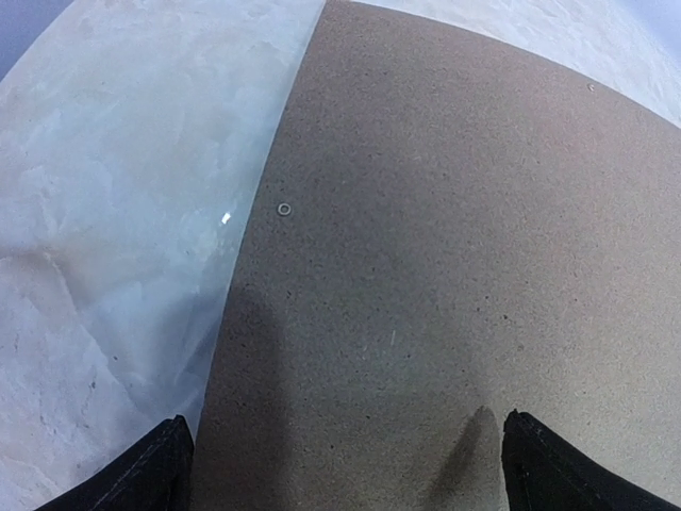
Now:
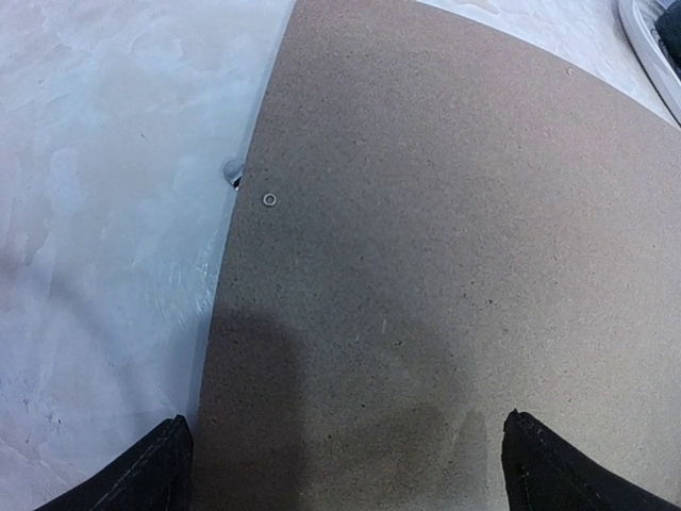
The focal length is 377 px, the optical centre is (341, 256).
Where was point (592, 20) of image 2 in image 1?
out of view
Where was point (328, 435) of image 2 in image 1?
moved
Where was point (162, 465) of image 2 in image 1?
on the gripper
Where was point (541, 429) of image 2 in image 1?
on the gripper
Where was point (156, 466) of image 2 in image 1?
on the gripper
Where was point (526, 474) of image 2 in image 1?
on the gripper
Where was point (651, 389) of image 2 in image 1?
out of view
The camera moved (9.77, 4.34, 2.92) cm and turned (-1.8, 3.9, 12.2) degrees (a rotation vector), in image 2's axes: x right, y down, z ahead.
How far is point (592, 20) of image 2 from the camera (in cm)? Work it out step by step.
Same point in image 1: out of view, so can't triangulate
Depth: about 20.4 cm
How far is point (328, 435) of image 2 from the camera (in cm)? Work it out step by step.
Same point in image 1: it moved, so can't triangulate
Depth: about 10.2 cm
